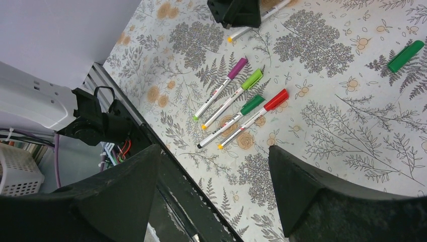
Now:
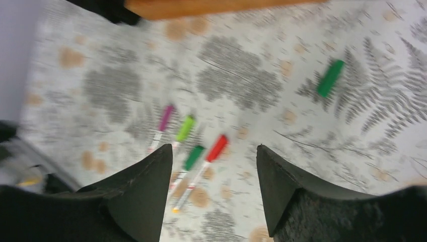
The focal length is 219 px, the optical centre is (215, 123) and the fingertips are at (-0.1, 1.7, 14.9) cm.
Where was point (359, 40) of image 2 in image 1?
out of view
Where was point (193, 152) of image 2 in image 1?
[252, 101]
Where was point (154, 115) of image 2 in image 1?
[227, 66]
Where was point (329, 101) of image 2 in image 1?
[397, 76]
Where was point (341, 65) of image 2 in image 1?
[420, 46]
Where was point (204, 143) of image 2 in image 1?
[264, 95]
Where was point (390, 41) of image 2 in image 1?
out of view
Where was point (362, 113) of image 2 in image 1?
out of view
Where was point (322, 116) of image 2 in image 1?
[386, 89]
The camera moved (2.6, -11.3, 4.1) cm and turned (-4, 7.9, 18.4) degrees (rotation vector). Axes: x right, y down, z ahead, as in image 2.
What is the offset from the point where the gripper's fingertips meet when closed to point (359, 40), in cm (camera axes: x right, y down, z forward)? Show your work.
In image 1: out of view, so can't triangulate
Depth ≈ 23.0 cm
Right of the camera ≈ 15.4 cm
Down from the camera ≈ -8.8 cm
From the fingertips = (right, down, depth) - fingertips = (15.4, -8.8, 23.0) - (-0.1, 1.7, 14.9) = (15.5, -10.5, 8.1) cm
Would the fingertips close on that exact spot? no
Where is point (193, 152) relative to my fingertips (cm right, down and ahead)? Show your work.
In image 1: (252, 101)
Lens distortion: small
Corrected for the turn = (252, 101) rotated by (4, -7.9, -18.4) degrees = (211, 80)
Disparity in y = 80 - 152 = -72 px
Pixels from centre = 80 - 123 = -43 px
Depth = (focal length × move down - pixels from centre × move ahead) / disparity = (219 × (-11.3) - (-43) × 4.1) / (-72) = (-2474.7 - (-176.3)) / (-72) = -2298.4 / (-72) = 31.9 cm
Right of the camera = (x - centre x) × depth / focal length = (193 - 215) × 31.9 / 219 = -3.2 cm
Down from the camera = (y - centre y) × depth / focal length = (152 - 123) × 31.9 / 219 = 4.2 cm
From the fingertips = (right, down, depth) - fingertips = (-3.2, 4.2, 31.9) - (-0.1, 1.7, 14.9) = (-3.1, 2.5, 17.0) cm
Would the fingertips close on that exact spot? no
